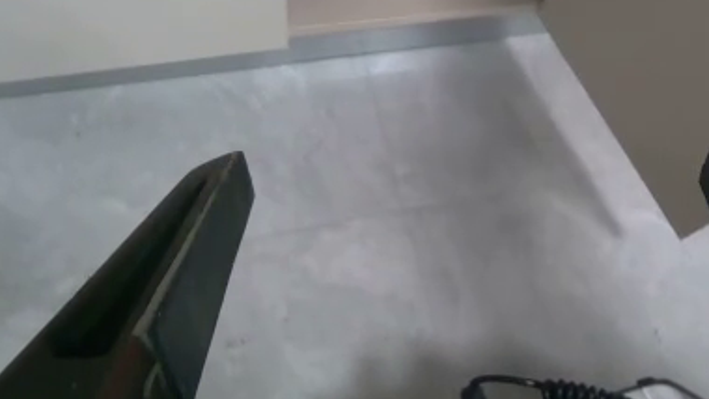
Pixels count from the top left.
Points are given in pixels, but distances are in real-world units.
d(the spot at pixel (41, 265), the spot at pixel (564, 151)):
30.9 inches
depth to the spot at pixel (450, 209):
36.4 inches
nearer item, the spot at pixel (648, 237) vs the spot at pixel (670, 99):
the spot at pixel (670, 99)
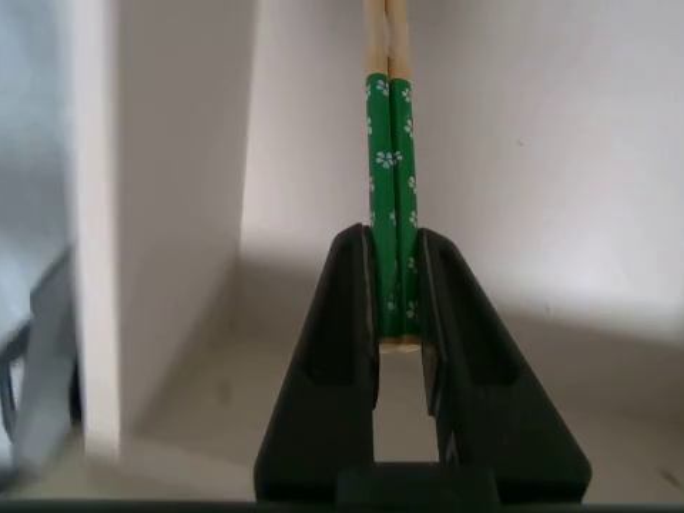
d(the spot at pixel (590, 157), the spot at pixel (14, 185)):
36.0 inches
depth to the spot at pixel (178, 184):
10.4 inches
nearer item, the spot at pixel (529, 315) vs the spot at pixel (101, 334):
the spot at pixel (101, 334)
